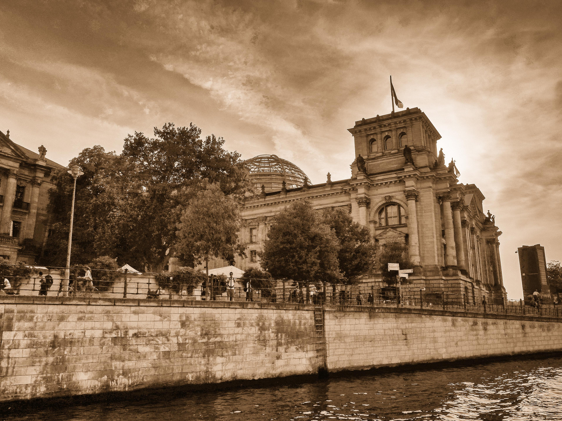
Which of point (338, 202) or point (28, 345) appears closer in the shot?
point (28, 345)

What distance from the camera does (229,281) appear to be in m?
23.9

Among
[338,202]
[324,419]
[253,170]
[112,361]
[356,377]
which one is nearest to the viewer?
[324,419]

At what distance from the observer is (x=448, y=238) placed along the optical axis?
178ft

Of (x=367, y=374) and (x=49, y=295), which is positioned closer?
(x=49, y=295)

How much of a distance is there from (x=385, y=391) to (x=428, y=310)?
32.4 ft

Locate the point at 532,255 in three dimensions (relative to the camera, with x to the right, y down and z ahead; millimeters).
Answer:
(36078, 6459, 66613)

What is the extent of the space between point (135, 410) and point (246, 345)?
665cm

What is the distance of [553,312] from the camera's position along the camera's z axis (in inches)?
1473

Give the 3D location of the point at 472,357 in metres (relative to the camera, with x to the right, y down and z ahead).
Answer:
(11.99, 9.21, 29.01)

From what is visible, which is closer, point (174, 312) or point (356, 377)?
point (174, 312)

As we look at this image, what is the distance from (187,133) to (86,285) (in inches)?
673

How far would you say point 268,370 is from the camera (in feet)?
69.7

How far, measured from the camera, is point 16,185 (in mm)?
42071

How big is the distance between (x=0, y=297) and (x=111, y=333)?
411 centimetres

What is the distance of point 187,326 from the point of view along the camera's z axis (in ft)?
63.5

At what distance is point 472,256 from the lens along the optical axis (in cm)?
6363

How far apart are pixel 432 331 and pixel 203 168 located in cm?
1928

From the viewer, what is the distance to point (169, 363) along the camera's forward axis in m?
18.4

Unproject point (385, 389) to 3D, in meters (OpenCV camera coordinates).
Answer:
(4.42, 7.61, 19.50)

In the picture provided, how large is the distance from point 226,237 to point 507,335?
65.9 ft

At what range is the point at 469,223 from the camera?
207 ft

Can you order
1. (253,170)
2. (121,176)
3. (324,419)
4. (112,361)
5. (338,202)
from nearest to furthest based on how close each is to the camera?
(324,419) < (112,361) < (121,176) < (338,202) < (253,170)
